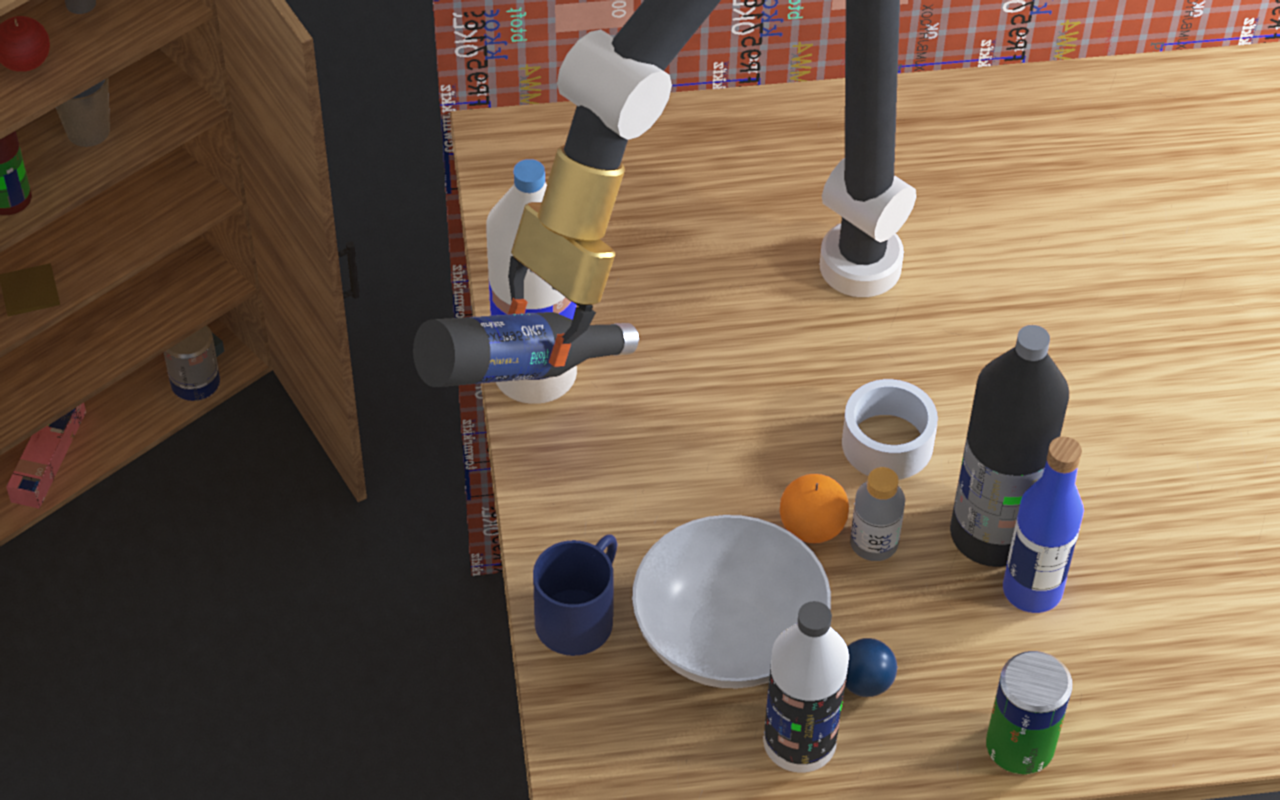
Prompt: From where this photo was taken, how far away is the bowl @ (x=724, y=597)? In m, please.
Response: 2.61 m.

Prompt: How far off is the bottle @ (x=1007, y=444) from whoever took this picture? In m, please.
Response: 2.49 m.

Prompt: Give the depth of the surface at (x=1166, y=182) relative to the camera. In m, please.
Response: 2.97 m.

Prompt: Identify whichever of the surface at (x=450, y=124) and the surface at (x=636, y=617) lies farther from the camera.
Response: The surface at (x=450, y=124).

